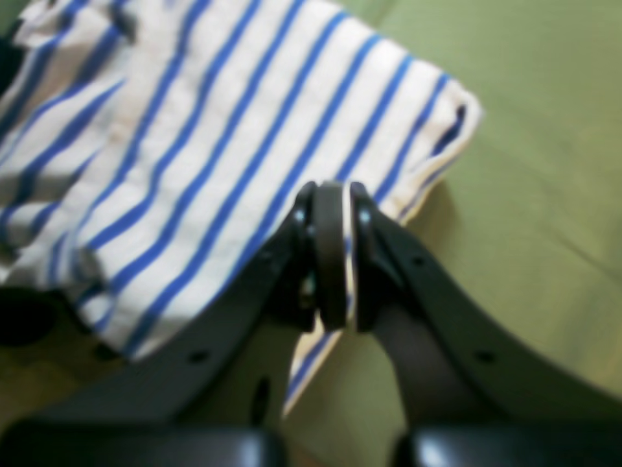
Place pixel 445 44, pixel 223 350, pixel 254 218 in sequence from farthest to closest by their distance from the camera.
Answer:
pixel 445 44
pixel 254 218
pixel 223 350

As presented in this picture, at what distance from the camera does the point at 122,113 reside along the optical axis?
0.18 metres

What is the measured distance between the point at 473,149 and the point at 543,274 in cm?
8.3

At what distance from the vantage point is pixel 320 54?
175 mm

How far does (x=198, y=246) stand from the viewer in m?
0.17

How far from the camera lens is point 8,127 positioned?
0.19 meters

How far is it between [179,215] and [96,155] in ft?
0.17

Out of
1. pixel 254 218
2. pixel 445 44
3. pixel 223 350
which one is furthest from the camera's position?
pixel 445 44

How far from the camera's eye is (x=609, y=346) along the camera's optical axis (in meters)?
0.18

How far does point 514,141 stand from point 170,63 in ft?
0.64

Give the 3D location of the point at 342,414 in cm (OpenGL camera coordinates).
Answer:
(1.7, -9.6, -18.9)

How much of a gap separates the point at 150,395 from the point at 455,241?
0.593 feet

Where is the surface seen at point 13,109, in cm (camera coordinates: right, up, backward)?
(-14.4, 6.0, -18.6)

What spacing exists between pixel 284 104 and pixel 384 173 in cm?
6.1

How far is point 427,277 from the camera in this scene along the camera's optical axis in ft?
0.25

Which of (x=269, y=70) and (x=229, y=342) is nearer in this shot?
(x=229, y=342)

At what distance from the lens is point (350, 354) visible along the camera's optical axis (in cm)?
19.3

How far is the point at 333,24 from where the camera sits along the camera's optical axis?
176mm

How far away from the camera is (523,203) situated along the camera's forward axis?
7.77 inches

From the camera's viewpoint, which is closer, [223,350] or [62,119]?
[223,350]

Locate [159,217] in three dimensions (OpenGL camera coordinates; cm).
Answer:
(-7.1, 0.8, -17.5)

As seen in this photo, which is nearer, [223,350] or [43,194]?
[223,350]

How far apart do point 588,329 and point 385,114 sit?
16.5cm
